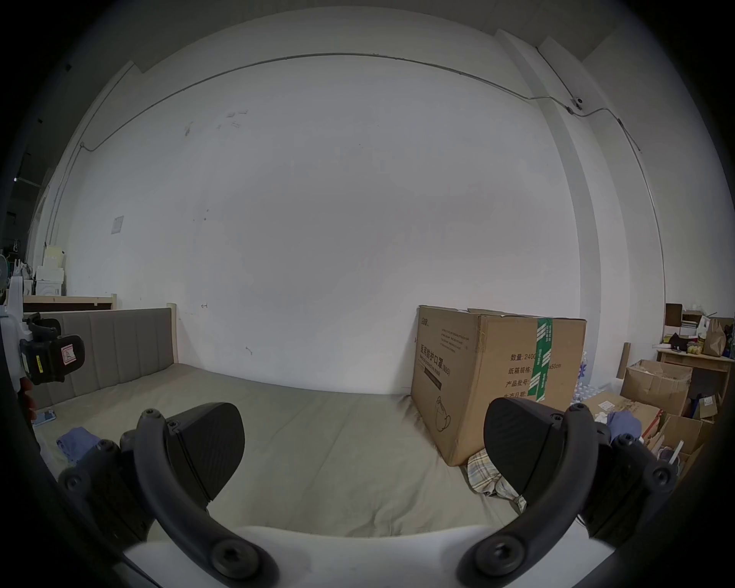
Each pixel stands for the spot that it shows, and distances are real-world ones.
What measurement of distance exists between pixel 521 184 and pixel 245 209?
1856mm

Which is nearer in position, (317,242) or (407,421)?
(407,421)

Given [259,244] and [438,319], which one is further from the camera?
[259,244]

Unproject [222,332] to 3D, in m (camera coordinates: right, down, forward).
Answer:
(-0.849, 0.221, 1.081)

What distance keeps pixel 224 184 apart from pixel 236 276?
2.066 feet

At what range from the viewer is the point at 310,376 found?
1.103 meters

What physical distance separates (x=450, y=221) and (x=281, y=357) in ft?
3.976

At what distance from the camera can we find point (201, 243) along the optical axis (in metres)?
1.078

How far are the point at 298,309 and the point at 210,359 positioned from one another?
67.8 cm

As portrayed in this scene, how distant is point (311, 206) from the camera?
111.6 centimetres

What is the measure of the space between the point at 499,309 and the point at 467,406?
0.858 metres

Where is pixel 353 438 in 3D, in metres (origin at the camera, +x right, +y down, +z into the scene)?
(-0.053, 0.519, 0.675)

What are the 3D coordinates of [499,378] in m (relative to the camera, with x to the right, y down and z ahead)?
(0.377, 0.240, 0.520)

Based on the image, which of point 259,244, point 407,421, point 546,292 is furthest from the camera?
point 546,292

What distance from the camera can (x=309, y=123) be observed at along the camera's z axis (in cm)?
112.0

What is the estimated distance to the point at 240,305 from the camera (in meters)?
1.091

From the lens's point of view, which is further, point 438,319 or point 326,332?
point 326,332

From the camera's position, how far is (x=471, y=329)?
0.570 m

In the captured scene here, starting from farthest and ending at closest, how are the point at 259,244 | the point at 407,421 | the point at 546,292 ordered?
the point at 546,292 → the point at 259,244 → the point at 407,421

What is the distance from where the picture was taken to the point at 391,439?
67.8 cm

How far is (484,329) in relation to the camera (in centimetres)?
52.2

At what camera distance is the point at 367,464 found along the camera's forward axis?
0.535m

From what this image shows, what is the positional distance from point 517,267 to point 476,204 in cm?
48.1
